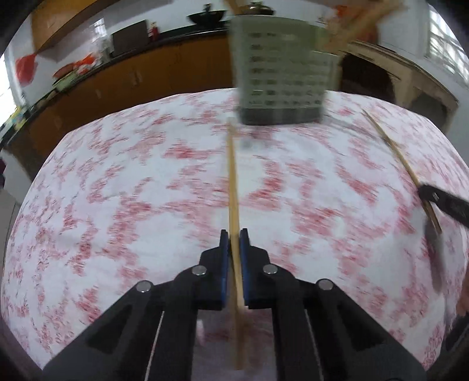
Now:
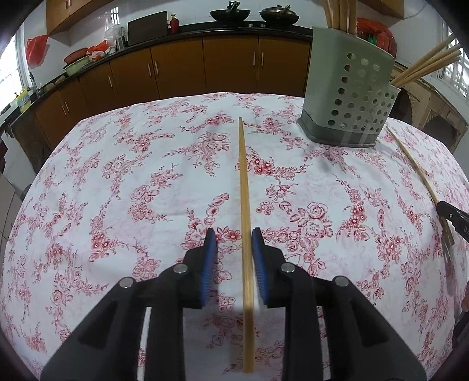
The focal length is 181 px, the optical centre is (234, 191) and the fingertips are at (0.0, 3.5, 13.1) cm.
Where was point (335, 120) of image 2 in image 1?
[258, 100]
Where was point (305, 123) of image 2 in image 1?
[240, 109]
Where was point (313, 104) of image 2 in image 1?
[238, 89]
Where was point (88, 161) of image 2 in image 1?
[68, 166]
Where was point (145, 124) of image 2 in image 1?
[110, 131]
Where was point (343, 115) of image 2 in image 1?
[266, 94]
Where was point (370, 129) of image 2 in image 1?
[306, 103]
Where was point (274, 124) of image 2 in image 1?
[211, 115]
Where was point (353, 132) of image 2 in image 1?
[283, 108]
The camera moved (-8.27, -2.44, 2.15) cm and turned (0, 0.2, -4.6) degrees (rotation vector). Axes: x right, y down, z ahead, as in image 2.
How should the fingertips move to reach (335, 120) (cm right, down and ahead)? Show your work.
In image 1: (258, 100)
Lens distortion: too large to triangulate
Depth by eye: about 18.0 cm
Right of the camera: about 12.1 cm
Down from the camera: about -8.5 cm
Offset = (right, down, depth) - fingertips = (12.1, -8.5, 18.0) - (0.0, 3.5, 13.1) = (12.1, -12.0, 4.9) cm
Between the fingers? no
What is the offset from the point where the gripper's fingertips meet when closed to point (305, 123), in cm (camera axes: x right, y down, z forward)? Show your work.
In image 1: (240, 109)
Lens distortion: too large to triangulate
Depth by eye: about 22.1 cm
Right of the camera: about 9.8 cm
Down from the camera: about -9.3 cm
Offset = (right, down, depth) - fingertips = (9.8, -9.3, 22.1) - (0.0, 3.5, 13.1) = (9.8, -12.8, 9.0) cm
Between the fingers? no
